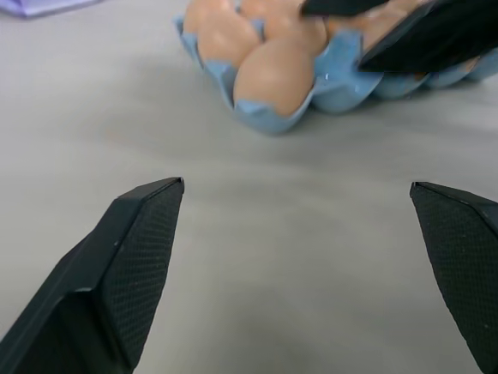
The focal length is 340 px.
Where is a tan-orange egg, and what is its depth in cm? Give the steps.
Location: (275, 77)
Edges: (242, 64), (312, 84)
Size in pixels = √((312 − 242)² + (84 − 64)²) = 73 px
Physical size ≈ 4.1 cm
Distance = focal length × physical size ÷ size in pixels = 340 × 4.1 ÷ 73 = 19.1 cm
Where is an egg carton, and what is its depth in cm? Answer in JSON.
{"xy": [341, 88], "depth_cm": 18.6}
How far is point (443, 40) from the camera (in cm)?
14.4
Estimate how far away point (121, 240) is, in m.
0.06
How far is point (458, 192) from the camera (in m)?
0.09
